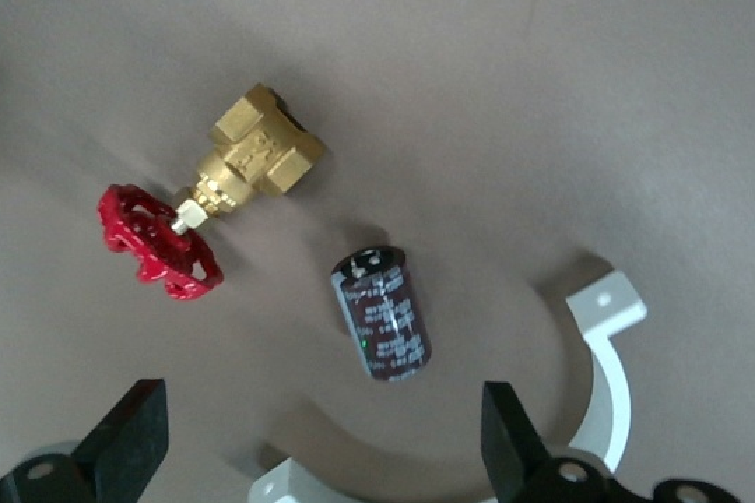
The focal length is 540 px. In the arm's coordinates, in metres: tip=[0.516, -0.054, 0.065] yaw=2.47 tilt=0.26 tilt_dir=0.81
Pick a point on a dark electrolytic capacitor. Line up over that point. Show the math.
Dark electrolytic capacitor: pixel (380, 313)
Spot straight below the gripper: (337, 295)
Gap right in the image ≈ 0.018 m
Gap up in the image ≈ 0.008 m, ignoring height (the point only appears below the landing spot because of the viewpoint)
Image right, in the arm's axes = (cos(yaw), sin(yaw)) = (cos(2.47), sin(2.47)) = (-0.783, 0.622)
Image up, in the arm's axes = (-sin(yaw), cos(yaw)) = (-0.622, -0.783)
Move = gap right × image right + gap up × image up = 0.018 × (-0.783, 0.622) + 0.008 × (-0.622, -0.783) = (-0.019, 0.005) m
Goal = tip + move = (0.516, -0.054) + (-0.019, 0.005) = (0.497, -0.049) m
Distance to move = √((-0.019)² + 0.005²) = 0.01965 m
Lined up before the move (within 0.02 m)? 0.01965 < 0.02, so yes
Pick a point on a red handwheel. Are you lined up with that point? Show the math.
Red handwheel: pixel (155, 238)
Spot straight below the gripper: (337, 295)
Gap right in the image ≈ -0.059 m
Gap up in the image ≈ 0.042 m
Image right, in the arm's axes = (cos(yaw), sin(yaw)) = (cos(2.47), sin(2.47)) = (-0.783, 0.622)
Image up, in the arm's axes = (-sin(yaw), cos(yaw)) = (-0.622, -0.783)
Move = gap right × image right + gap up × image up = -0.059 × (-0.783, 0.622) + 0.042 × (-0.622, -0.783) = (0.020, -0.070) m
Goal = tip + move = (0.516, -0.054) + (0.020, -0.070) = (0.536, -0.124) m
Distance to move = √(0.020² + (-0.070)²) = 0.073 m
Lined up (within 0.02 m)? 0.073 ≥ 0.02, so no
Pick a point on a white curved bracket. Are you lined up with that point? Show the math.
White curved bracket: pixel (600, 404)
Spot straight below the gripper: (337, 295)
Gap right in the image ≈ 0.113 m
Gap up in the image ≈ -0.047 m
Image right, in the arm's axes = (cos(yaw), sin(yaw)) = (cos(2.47), sin(2.47)) = (-0.783, 0.622)
Image up, in the arm's axes = (-sin(yaw), cos(yaw)) = (-0.622, -0.783)
Move = gap right × image right + gap up × image up = 0.113 × (-0.783, 0.622) + (-0.047) × (-0.622, -0.783) = (-0.059, 0.107) m
Goal = tip + move = (0.516, -0.054) + (-0.059, 0.107) = (0.457, 0.053) m
Distance to move = √((-0.059)² + 0.107²) = 0.122 m
Lined up (within 0.02 m)? 0.122 ≥ 0.02, so no
